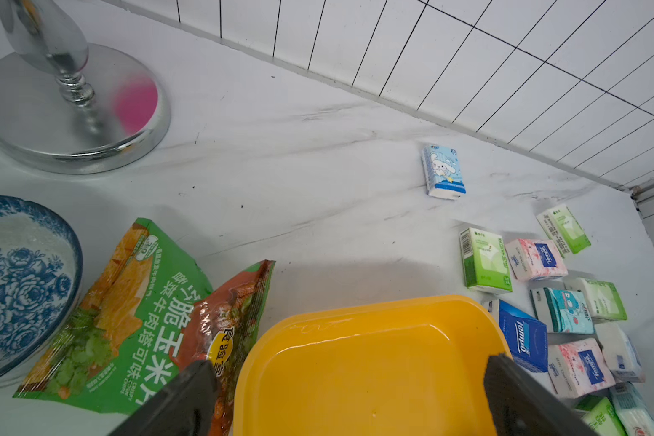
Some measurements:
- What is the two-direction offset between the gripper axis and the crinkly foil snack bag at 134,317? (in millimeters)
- 142 mm to the left; 61 mm down
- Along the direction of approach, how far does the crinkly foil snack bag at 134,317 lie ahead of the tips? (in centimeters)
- 8 cm
